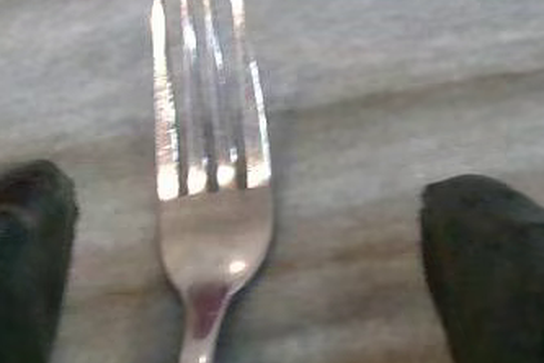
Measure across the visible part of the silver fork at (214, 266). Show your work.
True size ~ 1.7 cm
Edge pixels: (165, 268), (258, 266)
Size in pixels = sqrt((258 - 165)**2 + (268 - 266)**2) = 93 px
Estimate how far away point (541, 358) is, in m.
0.068
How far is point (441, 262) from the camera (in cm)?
9.8
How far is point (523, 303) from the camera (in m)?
0.072
